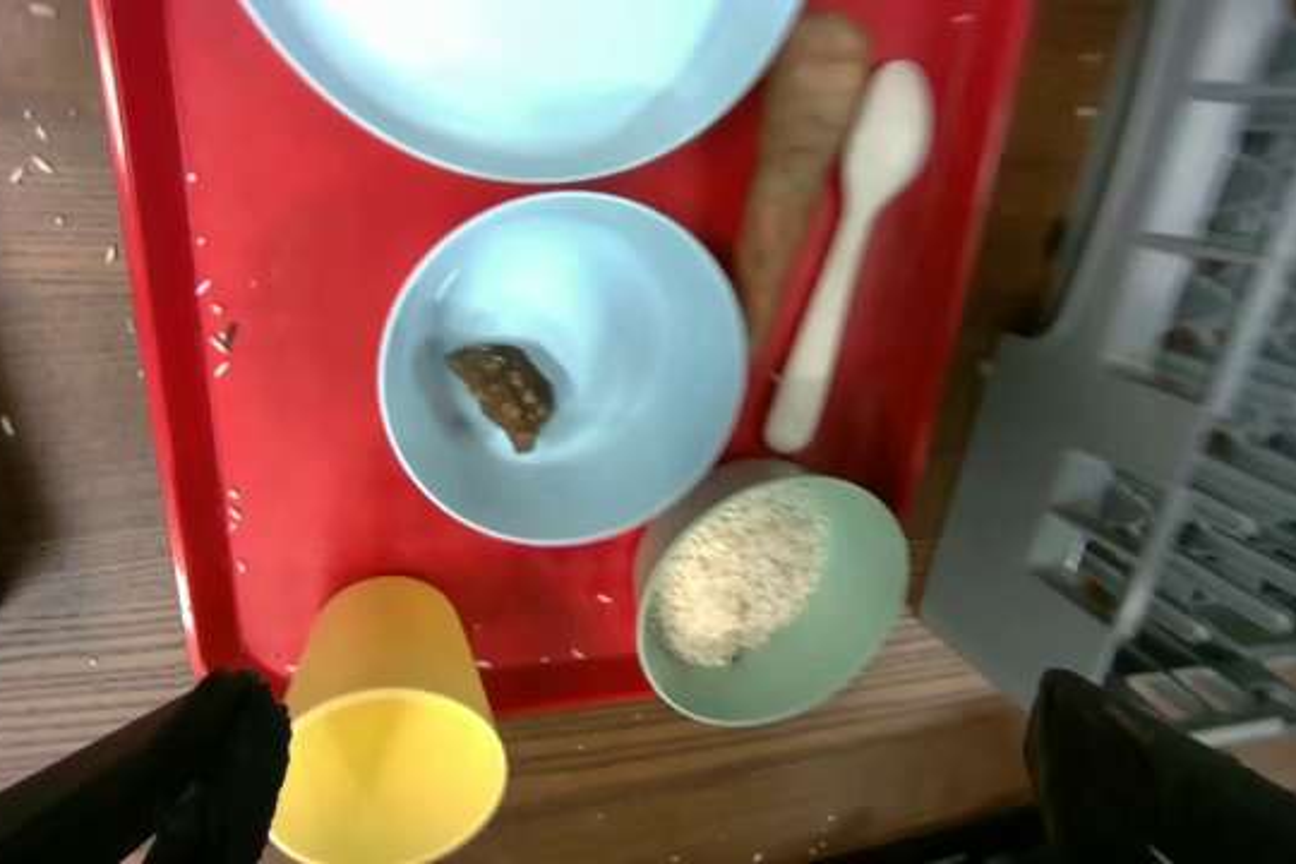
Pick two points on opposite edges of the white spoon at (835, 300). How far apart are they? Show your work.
Physical size ≈ 15.7 cm
Edges: (785, 451), (914, 66)
Apparent size = √((914 - 785)² + (451 - 66)²) = 406 px
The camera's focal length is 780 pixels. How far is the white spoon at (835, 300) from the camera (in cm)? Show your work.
Depth = focal length · physical size / apparent size = 780 · 15.7 / 406 = 30.2 cm
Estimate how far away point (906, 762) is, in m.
0.457
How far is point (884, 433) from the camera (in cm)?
35.3
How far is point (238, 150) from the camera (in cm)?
24.1
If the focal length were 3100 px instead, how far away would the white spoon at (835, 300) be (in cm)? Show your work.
Depth = focal length · physical size / apparent size = 3100 · 15.7 / 406 = 119.9 cm
